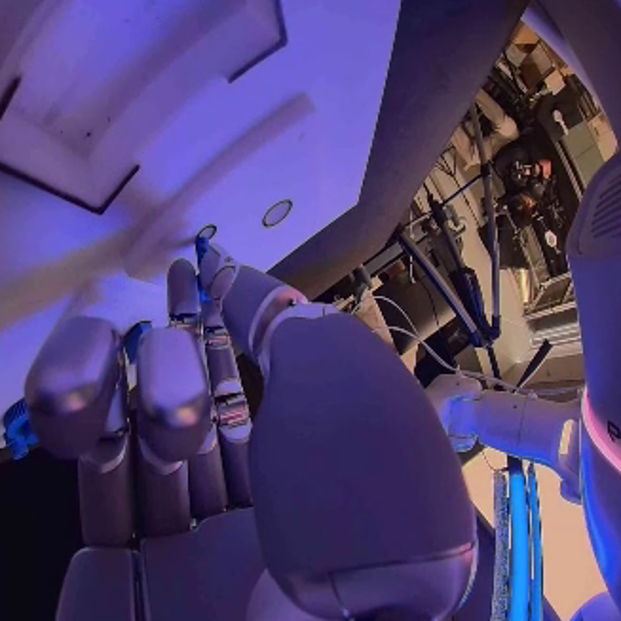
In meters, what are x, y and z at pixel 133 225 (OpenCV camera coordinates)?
(-0.076, -0.033, 0.094)

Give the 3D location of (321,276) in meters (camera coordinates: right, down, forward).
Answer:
(0.022, -0.051, 0.484)

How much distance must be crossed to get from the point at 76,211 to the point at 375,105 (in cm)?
15.5

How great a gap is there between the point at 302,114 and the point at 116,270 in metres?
0.11

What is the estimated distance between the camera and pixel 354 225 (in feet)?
1.12

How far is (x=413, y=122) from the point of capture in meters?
0.19

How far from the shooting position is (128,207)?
0.280 feet

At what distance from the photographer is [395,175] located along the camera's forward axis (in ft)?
0.90

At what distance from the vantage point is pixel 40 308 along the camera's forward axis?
79mm

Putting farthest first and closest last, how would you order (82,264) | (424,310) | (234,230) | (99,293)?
(424,310), (234,230), (99,293), (82,264)

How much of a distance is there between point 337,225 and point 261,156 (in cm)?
19.0

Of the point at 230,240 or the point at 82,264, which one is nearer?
the point at 82,264

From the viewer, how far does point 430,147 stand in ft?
0.84

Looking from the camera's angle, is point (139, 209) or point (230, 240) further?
point (230, 240)

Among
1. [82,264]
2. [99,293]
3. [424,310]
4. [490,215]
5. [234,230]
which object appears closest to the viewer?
[82,264]

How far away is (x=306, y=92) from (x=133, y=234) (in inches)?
3.62

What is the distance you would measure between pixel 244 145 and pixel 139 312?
0.11 metres

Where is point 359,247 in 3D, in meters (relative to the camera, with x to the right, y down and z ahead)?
(0.093, -0.095, 0.482)

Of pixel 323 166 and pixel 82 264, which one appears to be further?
pixel 323 166

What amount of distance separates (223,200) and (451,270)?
0.80m

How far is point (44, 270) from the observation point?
0.07m

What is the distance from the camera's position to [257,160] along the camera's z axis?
11.3 centimetres

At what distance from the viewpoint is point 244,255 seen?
18.7 cm
